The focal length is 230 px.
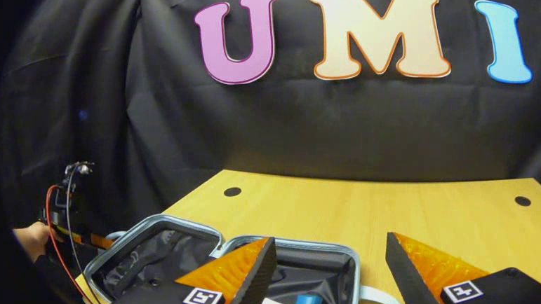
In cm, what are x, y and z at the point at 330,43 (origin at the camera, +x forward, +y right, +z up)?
(51.0, 14.1, 32.6)

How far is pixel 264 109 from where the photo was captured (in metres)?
0.65

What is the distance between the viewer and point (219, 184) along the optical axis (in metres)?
0.74

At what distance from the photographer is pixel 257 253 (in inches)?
5.15

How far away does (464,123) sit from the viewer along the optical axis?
0.45 metres

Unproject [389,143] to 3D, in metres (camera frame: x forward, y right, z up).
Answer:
(0.558, 0.328, 0.026)

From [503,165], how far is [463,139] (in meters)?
0.22

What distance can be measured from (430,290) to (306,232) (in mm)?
434

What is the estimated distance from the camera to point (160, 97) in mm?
767

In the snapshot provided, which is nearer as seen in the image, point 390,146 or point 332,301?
point 332,301

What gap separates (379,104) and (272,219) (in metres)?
0.44

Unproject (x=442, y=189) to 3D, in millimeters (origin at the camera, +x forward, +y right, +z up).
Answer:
(506, 491, -135)

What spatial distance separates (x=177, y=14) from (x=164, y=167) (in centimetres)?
67.4

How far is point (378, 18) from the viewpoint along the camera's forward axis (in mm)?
442

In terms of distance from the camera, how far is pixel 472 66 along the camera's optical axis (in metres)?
0.38

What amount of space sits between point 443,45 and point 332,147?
0.47m

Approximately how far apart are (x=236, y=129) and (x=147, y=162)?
50.0cm

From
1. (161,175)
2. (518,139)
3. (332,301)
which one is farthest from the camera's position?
(161,175)

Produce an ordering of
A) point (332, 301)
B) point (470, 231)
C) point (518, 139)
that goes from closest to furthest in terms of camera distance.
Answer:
point (332, 301), point (470, 231), point (518, 139)

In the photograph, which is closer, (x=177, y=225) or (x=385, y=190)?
(x=177, y=225)

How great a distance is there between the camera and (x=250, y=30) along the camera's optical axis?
561 mm

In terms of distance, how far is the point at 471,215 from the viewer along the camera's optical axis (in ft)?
1.22

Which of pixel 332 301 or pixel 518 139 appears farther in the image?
pixel 518 139
